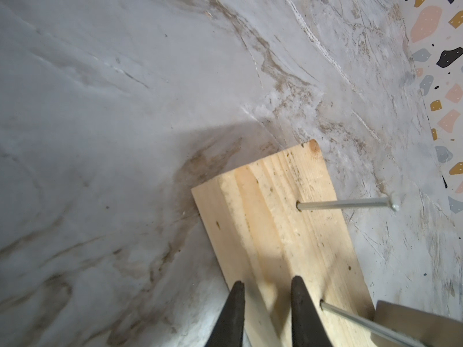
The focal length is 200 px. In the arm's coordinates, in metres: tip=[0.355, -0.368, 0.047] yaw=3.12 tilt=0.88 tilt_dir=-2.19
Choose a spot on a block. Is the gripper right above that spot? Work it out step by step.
Block: pixel (274, 228)
Spot straight below the gripper: (260, 291)
Offset right in the picture ≈ 0.003 m
Offset up in the picture ≈ 0.028 m
Picture right, in the arm's axes = (cos(yaw), sin(yaw)) = (cos(3.12), sin(3.12)) = (-1.000, 0.022)
Picture up, in the arm's axes = (-sin(yaw), cos(yaw)) = (-0.022, -1.000)
Move = offset right × picture right + offset up × picture up = 0.003 × (-1.000, 0.022) + 0.028 × (-0.022, -1.000) = (-0.004, -0.028) m
New position = tip + move = (0.355, -0.368) + (-0.004, -0.028) = (0.351, -0.396) m
Distance to move = √((-0.004)² + (-0.028)²) = 0.028 m
Lined up (within 0.02 m)? 0.028 ≥ 0.02, so no
